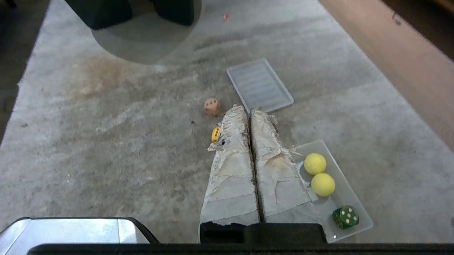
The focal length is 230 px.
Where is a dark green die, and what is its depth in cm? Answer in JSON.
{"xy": [345, 216], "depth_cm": 61.1}
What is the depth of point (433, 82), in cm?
91.5
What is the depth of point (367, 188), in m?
0.69
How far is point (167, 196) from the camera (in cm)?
72.1
